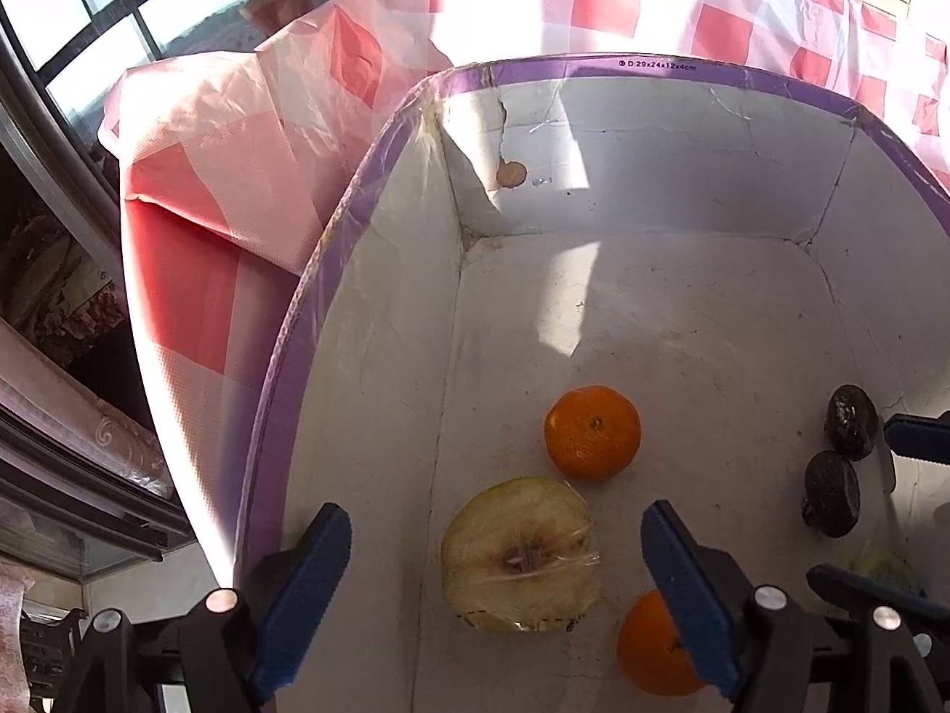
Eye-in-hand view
[request] If the crinkled red-and-white checked plastic cloth @ x=238, y=153 slid sideways at a constant speed, which way, left or right, would get it out of the photo later?
[reply] right
[request] Swinging the camera to the left, is the crinkled red-and-white checked plastic cloth @ x=238, y=153 lost from view earlier or later than the middle of the current shot?
[reply] later
[request] Which way should the wrist shift in the image, right or left, to go from hovering above the orange @ x=594, y=425 to hovering above the dark round fruit @ x=832, y=484?
[reply] right
